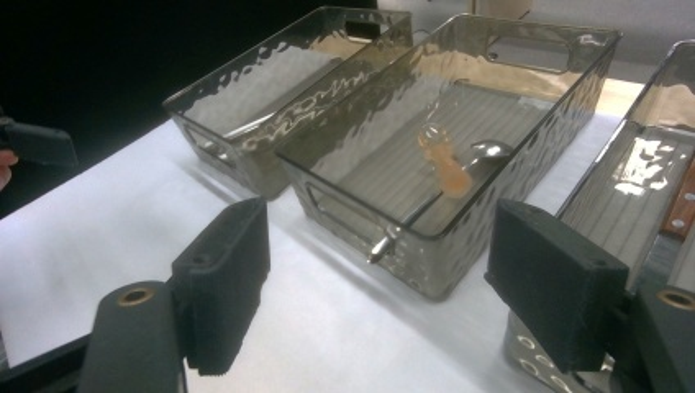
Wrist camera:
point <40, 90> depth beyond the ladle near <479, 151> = 12.5 cm
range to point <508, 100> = 37.7 cm
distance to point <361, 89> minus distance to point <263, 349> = 6.9 cm
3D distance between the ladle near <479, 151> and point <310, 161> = 15.3 cm
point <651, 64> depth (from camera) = 128.7 cm
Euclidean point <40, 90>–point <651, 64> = 175.4 cm
